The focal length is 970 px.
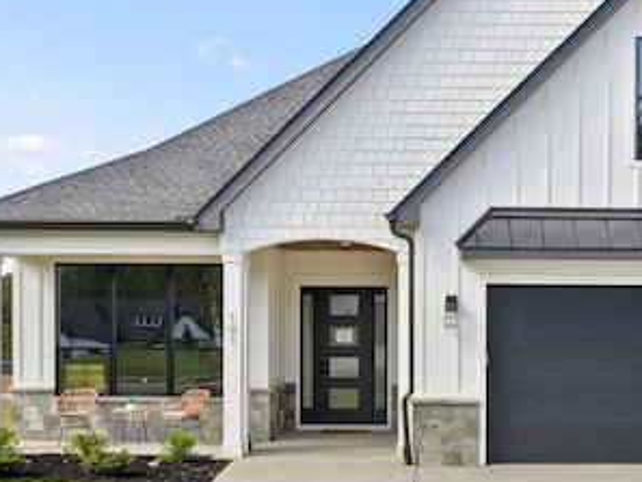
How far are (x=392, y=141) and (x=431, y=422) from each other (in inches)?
163

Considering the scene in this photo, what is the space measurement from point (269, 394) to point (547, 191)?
5574 millimetres

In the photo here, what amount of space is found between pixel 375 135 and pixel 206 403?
4.98 meters

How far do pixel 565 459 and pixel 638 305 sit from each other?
230cm

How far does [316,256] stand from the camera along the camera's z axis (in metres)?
17.0

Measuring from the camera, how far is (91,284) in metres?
16.2

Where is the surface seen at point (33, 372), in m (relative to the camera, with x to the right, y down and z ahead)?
(-4.53, 2.11, 16.13)

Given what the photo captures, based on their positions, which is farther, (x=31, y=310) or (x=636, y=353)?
(x=31, y=310)

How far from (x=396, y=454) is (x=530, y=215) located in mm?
3958

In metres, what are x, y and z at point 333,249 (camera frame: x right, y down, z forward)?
(0.24, 0.15, 16.71)

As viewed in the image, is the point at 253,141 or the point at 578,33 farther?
the point at 253,141

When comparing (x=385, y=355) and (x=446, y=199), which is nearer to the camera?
(x=446, y=199)

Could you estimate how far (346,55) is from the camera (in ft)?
61.2

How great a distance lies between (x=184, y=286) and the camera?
16.0 m

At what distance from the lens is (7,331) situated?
40.2 m

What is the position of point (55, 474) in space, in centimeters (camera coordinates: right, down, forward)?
(-335, 298, 1283)

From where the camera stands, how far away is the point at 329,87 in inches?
545

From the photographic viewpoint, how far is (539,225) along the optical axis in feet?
41.4

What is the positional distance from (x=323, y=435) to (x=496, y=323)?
464 centimetres

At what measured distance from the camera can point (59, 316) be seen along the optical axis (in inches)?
639

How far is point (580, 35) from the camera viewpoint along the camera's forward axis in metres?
12.6
